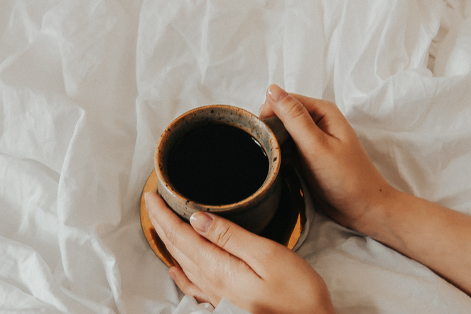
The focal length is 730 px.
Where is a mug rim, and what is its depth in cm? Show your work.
Position in the image: (221, 108)
Endpoints: (158, 144), (280, 164)
Apparent size = √((280 - 158)² + (164 - 144)²) = 124 px
Physical size ≈ 8.4 cm
Depth = focal length × physical size / apparent size = 730 × 8.4 / 124 = 49.5 cm
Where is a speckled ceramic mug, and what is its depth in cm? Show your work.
Position in the image: (246, 206)
Endpoints: (165, 129), (278, 199)
Apparent size = √((278 - 165)² + (199 - 129)²) = 133 px
Physical size ≈ 9.2 cm
Depth = focal length × physical size / apparent size = 730 × 9.2 / 133 = 50.5 cm
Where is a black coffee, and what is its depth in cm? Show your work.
Position in the image: (217, 164)
Endpoints: (168, 167), (268, 163)
Apparent size = √((268 - 168)² + (167 - 163)²) = 100 px
Physical size ≈ 7.0 cm
Depth = focal length × physical size / apparent size = 730 × 7.0 / 100 = 51.1 cm
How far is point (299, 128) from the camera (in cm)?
52.8
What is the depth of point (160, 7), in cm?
60.2
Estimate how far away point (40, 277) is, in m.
0.51
